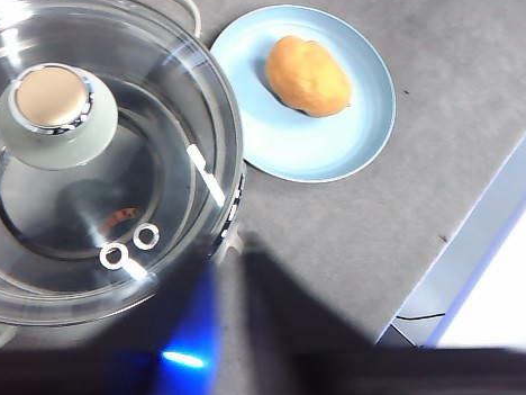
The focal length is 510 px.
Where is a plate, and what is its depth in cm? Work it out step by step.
Pixel: (291, 145)
Endpoints: (283, 6), (336, 179)
Span in the image = sqrt((336 - 283)**2 + (179 - 6)**2) = 181 px
True span ~ 20.0 cm
Distance = focal length * true span / span in the image = 510 * 20.0 / 181 = 56.4 cm
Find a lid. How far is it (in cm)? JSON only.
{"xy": [52, 137], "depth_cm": 29.5}
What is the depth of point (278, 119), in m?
0.524
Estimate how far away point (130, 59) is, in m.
0.417
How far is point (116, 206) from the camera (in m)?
0.459
